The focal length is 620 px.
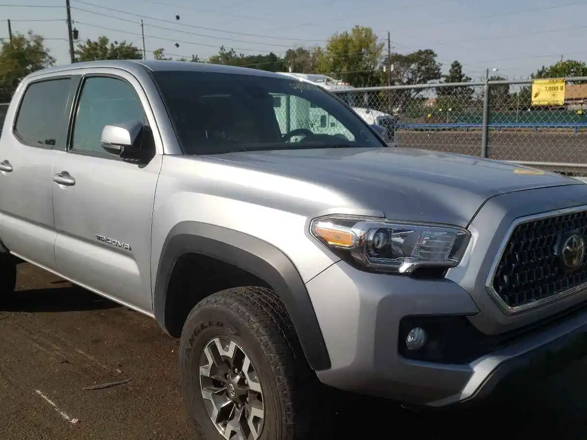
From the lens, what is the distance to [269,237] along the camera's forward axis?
2.53 meters

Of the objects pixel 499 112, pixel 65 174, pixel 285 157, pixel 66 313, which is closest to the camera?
pixel 285 157

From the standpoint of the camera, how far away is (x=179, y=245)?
2940 millimetres

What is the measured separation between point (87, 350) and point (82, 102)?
1.72 m

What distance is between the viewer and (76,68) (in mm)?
4250

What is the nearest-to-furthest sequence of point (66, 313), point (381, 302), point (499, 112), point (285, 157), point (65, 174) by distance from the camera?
1. point (381, 302)
2. point (285, 157)
3. point (65, 174)
4. point (66, 313)
5. point (499, 112)

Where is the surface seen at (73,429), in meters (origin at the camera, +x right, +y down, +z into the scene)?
(-1.17, 1.11, 3.23)

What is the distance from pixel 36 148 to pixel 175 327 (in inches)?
77.0

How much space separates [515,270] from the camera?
8.10ft

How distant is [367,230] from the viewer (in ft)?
7.58

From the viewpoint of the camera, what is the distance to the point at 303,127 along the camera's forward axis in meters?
4.19

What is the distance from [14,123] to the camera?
4.78m

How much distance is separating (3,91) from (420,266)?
5474 centimetres

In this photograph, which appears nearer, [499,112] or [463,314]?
[463,314]

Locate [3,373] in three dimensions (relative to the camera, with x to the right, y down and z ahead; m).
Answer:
(-1.88, 1.00, 3.95)

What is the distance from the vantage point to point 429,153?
11.8 feet

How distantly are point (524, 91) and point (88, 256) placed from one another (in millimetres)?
5449

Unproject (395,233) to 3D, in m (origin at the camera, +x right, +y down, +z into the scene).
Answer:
(0.39, 0.05, 2.34)

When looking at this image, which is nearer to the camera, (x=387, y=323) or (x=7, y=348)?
(x=387, y=323)

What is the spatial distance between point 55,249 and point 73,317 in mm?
1196

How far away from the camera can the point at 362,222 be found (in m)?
2.35

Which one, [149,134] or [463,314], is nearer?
[463,314]

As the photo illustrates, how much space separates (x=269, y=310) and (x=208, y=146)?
3.87 feet
